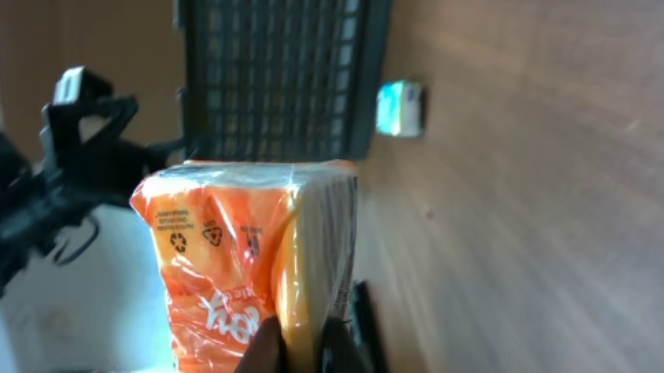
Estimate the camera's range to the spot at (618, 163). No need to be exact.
Around 198mm.

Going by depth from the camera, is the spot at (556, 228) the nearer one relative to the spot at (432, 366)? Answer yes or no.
yes

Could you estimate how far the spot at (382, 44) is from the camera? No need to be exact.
Approximately 634mm.

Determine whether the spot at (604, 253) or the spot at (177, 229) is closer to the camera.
The spot at (177, 229) is closer.

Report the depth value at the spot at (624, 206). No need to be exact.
It's 193mm away.

